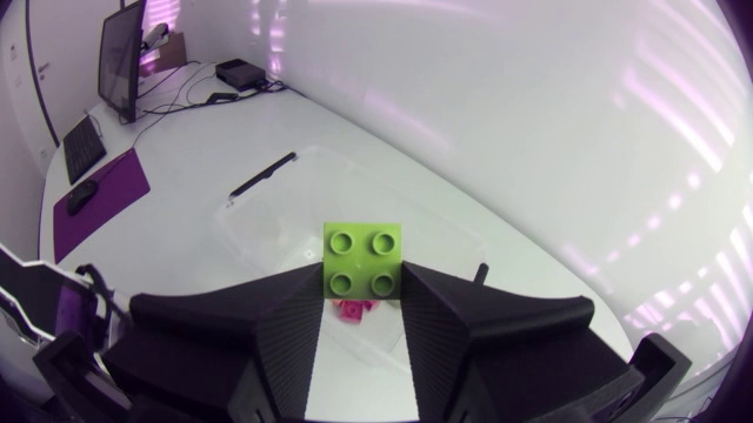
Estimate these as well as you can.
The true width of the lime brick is 3cm.
